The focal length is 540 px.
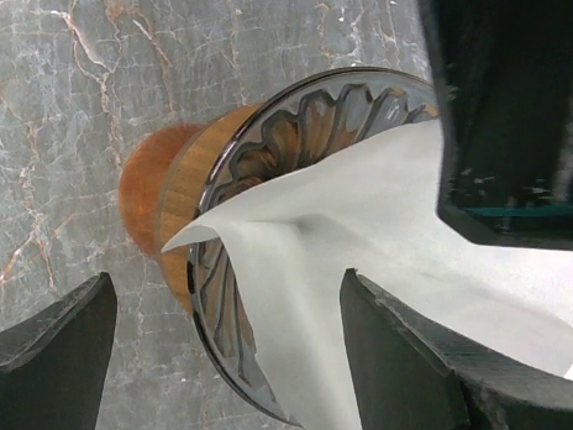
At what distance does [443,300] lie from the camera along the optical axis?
164mm

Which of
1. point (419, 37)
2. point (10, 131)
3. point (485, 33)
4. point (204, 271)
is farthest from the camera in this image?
point (419, 37)

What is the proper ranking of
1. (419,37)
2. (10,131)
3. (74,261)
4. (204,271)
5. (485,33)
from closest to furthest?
(485,33) → (204,271) → (10,131) → (74,261) → (419,37)

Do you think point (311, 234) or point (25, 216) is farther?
point (25, 216)

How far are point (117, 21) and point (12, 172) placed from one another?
107 millimetres

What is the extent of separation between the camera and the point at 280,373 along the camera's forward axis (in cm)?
15.6

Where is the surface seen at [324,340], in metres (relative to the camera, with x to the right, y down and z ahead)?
(0.011, 0.037, 0.158)

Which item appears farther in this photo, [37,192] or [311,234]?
[37,192]

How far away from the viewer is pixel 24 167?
293 millimetres

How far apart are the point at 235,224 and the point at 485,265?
0.077 meters

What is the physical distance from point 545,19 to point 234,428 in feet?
1.182

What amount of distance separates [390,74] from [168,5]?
207 mm

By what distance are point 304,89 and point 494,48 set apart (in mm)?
73

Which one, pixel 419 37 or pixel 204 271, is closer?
pixel 204 271

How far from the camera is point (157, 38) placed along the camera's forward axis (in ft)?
1.040

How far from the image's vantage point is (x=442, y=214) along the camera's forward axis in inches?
4.96

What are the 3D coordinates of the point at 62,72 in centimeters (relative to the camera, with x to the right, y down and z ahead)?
(-12.9, -8.2, 29.6)

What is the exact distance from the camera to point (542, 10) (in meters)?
0.068

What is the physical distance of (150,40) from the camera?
315 mm

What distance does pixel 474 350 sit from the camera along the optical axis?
94 millimetres

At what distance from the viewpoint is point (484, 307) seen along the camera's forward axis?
0.543ft

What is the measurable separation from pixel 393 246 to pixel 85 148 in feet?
0.707

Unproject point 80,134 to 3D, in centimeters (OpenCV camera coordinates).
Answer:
(-12.1, -4.8, 30.5)
